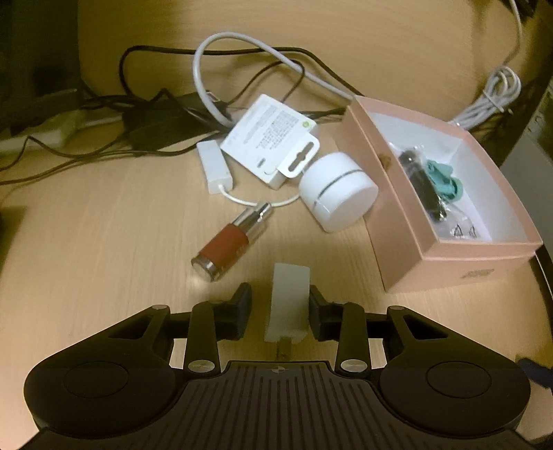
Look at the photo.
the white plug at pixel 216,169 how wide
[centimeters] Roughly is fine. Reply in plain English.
2 cm, roughly.
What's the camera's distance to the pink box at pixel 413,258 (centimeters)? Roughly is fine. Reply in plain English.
That's 15 cm.
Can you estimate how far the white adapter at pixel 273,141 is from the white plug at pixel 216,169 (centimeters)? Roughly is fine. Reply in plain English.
Around 6 cm.
